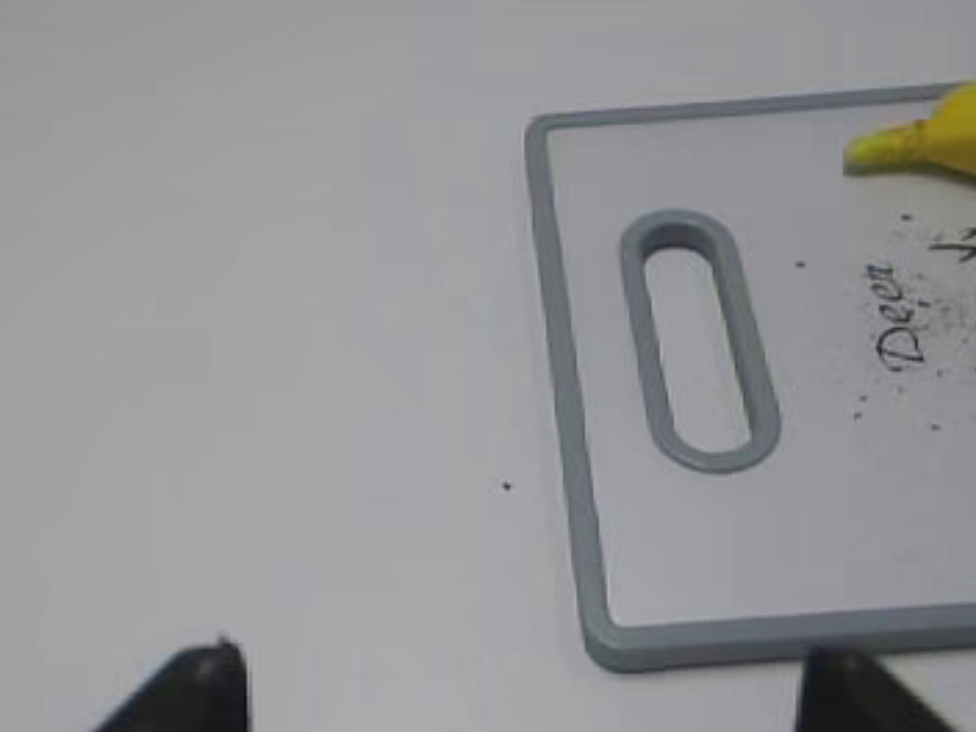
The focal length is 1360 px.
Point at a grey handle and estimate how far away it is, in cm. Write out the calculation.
Position in the image: (669, 228)
Edge pixels: (639, 356), (755, 326)
Apparent size = sqrt((755 - 639)^2 + (356 - 326)^2) = 120 px
True size: about 3.9 cm
Depth = focal length * true size / apparent size = 1360 * 3.9 / 120 = 44.2 cm
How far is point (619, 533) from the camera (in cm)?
38.6
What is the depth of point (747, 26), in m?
0.542
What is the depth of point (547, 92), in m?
0.520
